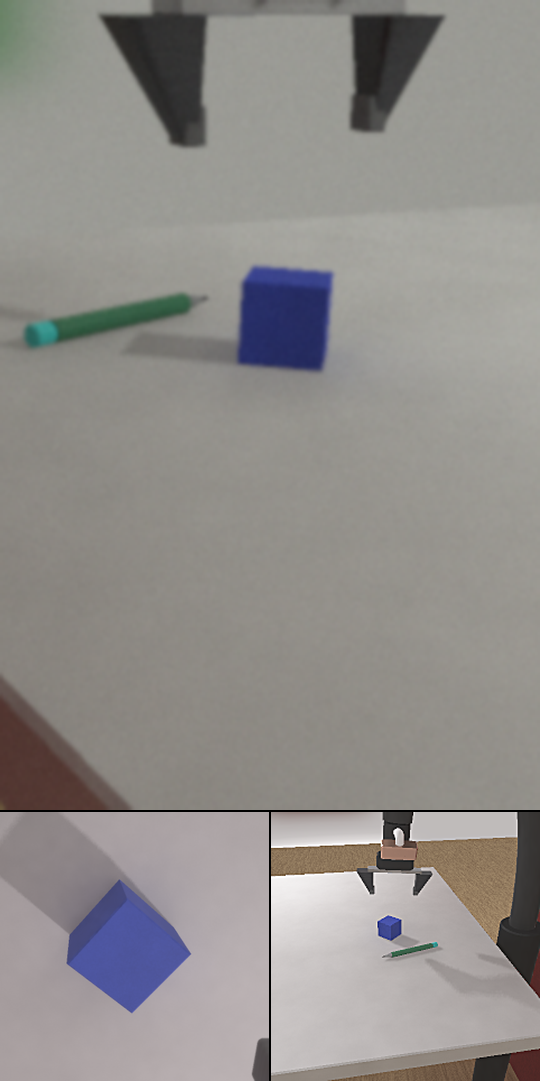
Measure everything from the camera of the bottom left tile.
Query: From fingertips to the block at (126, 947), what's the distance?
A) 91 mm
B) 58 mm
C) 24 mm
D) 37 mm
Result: B
